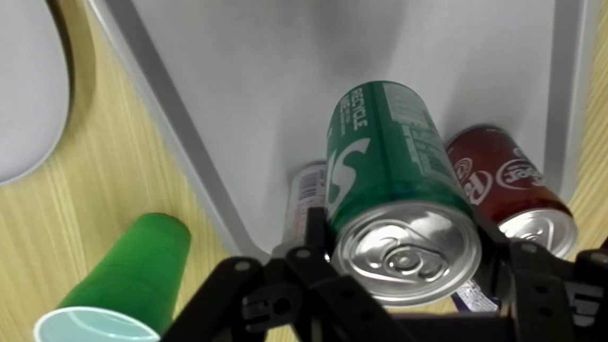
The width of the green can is 4.9cm.
